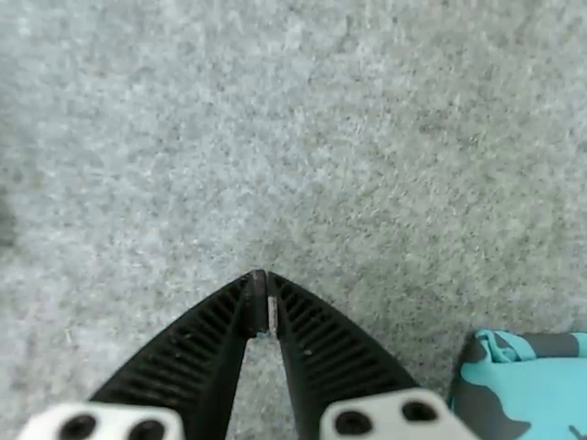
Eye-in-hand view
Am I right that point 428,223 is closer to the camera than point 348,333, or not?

No

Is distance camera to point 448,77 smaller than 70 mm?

No

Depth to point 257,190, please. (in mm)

114 mm

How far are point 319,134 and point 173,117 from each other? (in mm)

39 mm

